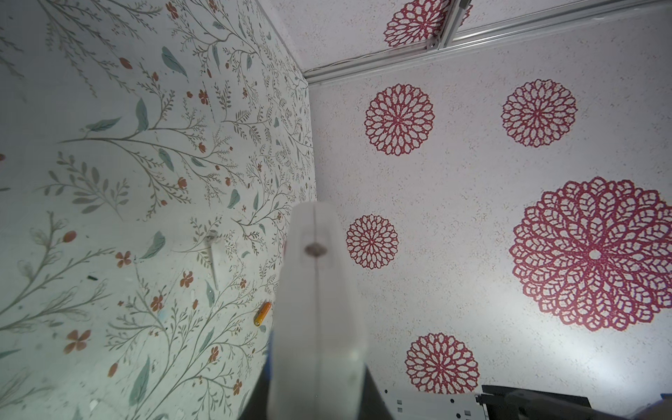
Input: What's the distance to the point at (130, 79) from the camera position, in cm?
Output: 20.4 cm
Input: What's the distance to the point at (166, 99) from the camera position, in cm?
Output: 23.7 cm
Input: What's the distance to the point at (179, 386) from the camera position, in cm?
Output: 22.8 cm
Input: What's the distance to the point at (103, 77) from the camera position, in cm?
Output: 18.3 cm
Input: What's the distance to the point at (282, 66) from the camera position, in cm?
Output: 55.7 cm
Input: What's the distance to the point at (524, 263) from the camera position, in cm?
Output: 67.2 cm
